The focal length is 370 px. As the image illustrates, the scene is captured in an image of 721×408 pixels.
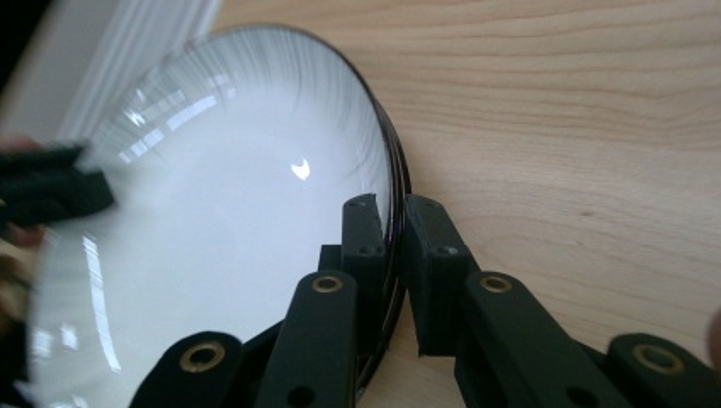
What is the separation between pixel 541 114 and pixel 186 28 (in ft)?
0.889

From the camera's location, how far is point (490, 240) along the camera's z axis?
0.446ft

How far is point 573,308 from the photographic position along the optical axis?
0.118m

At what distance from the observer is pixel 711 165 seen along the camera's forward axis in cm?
11.2

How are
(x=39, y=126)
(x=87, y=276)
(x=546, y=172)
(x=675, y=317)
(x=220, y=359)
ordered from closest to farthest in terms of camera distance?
(x=220, y=359)
(x=675, y=317)
(x=546, y=172)
(x=87, y=276)
(x=39, y=126)

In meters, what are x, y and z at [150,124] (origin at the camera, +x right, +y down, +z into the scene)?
(-0.109, -0.041, 0.192)

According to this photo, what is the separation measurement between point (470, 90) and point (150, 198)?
0.170 m

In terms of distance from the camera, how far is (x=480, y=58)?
0.160 meters

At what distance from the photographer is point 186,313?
17.7 cm

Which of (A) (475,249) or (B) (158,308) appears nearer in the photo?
(A) (475,249)

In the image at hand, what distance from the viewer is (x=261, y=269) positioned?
0.553 feet

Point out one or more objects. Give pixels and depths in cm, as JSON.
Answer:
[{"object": "plate", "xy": [211, 238], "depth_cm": 18.3}]

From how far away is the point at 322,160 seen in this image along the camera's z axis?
0.533 feet

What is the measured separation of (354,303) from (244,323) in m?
0.119

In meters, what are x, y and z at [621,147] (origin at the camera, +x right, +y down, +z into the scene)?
(0.089, -0.019, 0.125)

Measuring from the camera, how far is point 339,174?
15.4cm

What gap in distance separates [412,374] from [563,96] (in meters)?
0.118

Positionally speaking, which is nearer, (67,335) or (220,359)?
(220,359)
